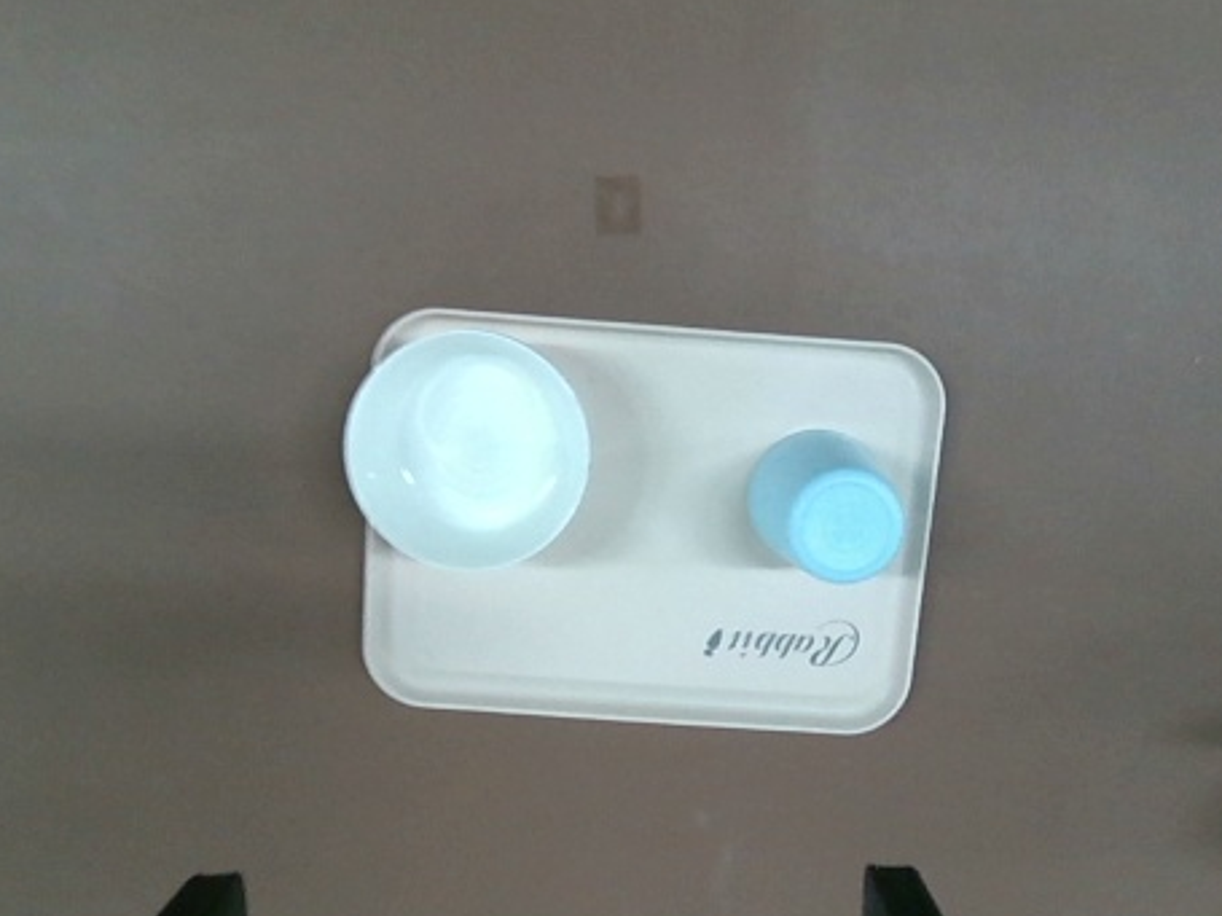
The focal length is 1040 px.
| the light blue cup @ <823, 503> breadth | 0.063 m |
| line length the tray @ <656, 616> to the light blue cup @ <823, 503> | 0.135 m |
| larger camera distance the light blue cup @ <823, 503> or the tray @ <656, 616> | The tray |
